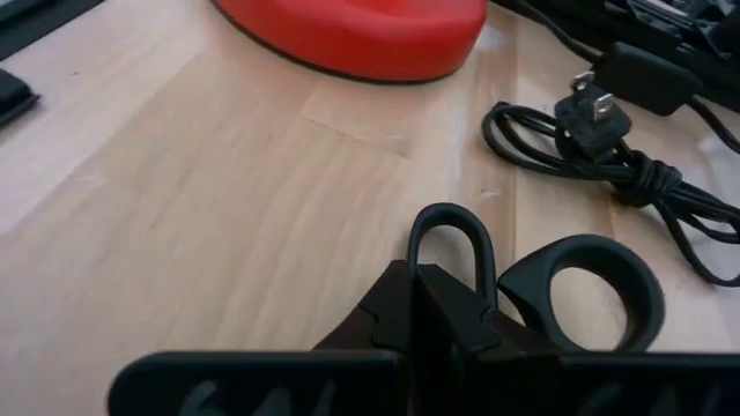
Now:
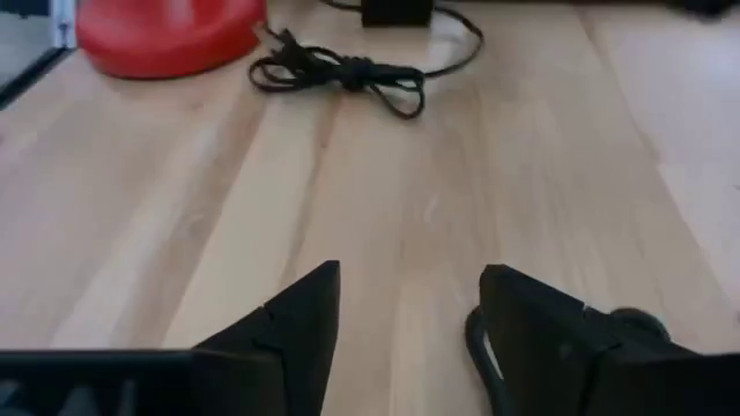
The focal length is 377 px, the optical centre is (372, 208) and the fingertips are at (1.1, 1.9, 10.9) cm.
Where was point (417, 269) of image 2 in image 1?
out of view
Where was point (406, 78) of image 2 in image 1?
[712, 215]
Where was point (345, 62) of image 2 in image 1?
[643, 167]
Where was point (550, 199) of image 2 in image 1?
out of view
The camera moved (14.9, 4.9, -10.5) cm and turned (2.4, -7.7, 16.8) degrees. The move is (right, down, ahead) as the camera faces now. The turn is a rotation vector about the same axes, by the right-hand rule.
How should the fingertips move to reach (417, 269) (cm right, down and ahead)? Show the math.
Match in image 1: out of view, so can't triangulate
Estimated depth ≈ 17.1 cm
Right of the camera = (x - centre x) · depth / focal length = (417 - 372) · 17.1 / 377 = 2.0 cm
Down from the camera = (y - centre y) · depth / focal length = (269 - 208) · 17.1 / 377 = 2.8 cm
Offset = (right, down, depth) - fingertips = (2.0, 2.8, 17.1) - (1.1, 1.9, 10.9) = (0.9, 0.9, 6.2) cm
Would the fingertips close on that exact spot? no
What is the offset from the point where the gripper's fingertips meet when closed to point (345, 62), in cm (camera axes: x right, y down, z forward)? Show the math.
Match in image 1: (643, 167)
Lens distortion: small
Corrected for the turn = (643, 167) rotated by (-2.4, 7.7, -16.8) degrees = (700, 87)
Disparity in x = 700 - 345 = 355 px
Pixels from centre = 700 - 372 = 328 px
Depth = (focal length · move right - pixels from centre · move ahead) / disparity = (377 · 14.9 - 328 · (-10.5)) / 355 = (5617.3 - (-3444)) / 355 = 9061.3 / 355 = 25.5 cm
Right of the camera = (x - centre x) · depth / focal length = (345 - 372) · 25.5 / 377 = -1.8 cm
Down from the camera = (y - centre y) · depth / focal length = (62 - 208) · 25.5 / 377 = -9.9 cm
Offset = (right, down, depth) - fingertips = (-1.8, -9.9, 25.5) - (1.1, 1.9, 10.9) = (-2.9, -11.8, 14.6) cm
Would the fingertips close on that exact spot? no
